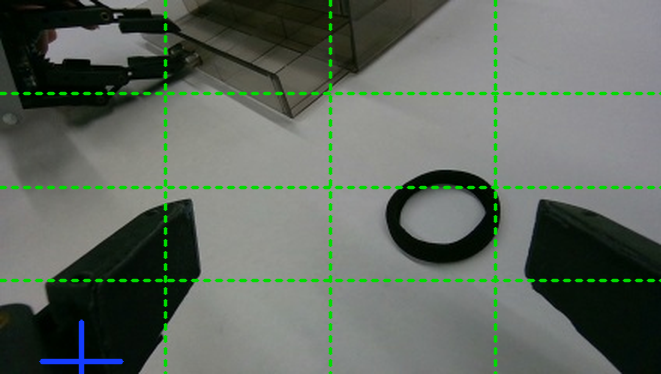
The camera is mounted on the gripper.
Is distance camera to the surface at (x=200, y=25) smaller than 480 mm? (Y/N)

Y

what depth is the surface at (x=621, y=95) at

175 mm

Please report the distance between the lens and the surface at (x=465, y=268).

133 mm

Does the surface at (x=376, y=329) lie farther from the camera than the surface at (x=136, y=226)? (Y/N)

Y

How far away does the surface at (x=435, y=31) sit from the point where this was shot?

246 mm

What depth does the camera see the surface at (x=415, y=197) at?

159 mm

